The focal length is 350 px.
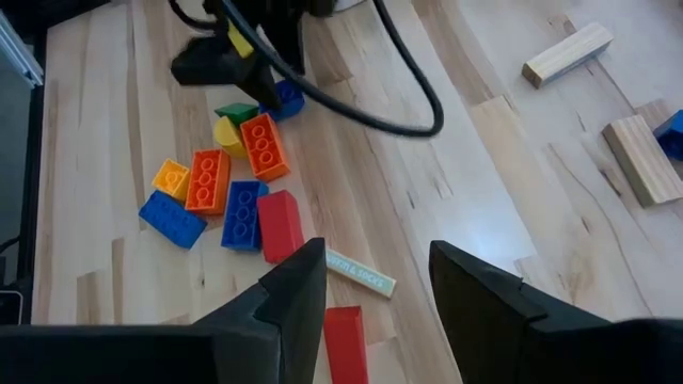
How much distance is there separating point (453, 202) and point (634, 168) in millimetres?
144

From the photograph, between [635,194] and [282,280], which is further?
[635,194]

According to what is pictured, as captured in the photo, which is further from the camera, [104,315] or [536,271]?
[104,315]

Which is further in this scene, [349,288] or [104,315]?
[104,315]

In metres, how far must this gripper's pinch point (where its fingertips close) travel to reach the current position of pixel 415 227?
0.208

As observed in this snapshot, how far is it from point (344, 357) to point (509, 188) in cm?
20.1

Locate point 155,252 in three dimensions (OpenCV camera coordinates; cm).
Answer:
(-19.7, 6.0, 35.5)

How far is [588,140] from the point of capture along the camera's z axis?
0.303 metres

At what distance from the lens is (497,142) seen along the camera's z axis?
320 mm

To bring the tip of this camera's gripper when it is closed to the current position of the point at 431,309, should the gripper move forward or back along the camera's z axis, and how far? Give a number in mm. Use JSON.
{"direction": "forward", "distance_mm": 176}

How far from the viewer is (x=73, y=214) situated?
0.393 metres

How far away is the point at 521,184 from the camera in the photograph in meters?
0.303

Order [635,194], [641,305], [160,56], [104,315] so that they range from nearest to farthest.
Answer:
[641,305]
[635,194]
[104,315]
[160,56]

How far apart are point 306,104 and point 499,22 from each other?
220 mm

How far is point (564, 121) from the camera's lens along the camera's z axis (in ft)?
1.029

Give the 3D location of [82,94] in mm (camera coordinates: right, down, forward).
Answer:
(-351, -133, 457)

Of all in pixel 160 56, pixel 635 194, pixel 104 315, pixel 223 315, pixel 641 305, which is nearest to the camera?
pixel 223 315

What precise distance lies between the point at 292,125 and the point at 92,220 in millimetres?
250

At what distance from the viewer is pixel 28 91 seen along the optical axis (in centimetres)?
47.7

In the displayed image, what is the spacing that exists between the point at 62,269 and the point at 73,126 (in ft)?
0.613

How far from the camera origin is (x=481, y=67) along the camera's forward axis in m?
0.348

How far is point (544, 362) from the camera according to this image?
0.178ft

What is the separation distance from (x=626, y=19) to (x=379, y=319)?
0.369 metres

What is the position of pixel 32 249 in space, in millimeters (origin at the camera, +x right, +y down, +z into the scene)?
(-356, 62, 389)

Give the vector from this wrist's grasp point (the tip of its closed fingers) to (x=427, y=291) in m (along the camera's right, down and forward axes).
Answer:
(0.057, 0.063, 0.182)

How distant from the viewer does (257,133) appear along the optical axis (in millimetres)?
354

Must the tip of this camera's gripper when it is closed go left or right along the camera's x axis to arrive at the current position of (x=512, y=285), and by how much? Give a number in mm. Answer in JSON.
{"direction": "right", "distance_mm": 25}
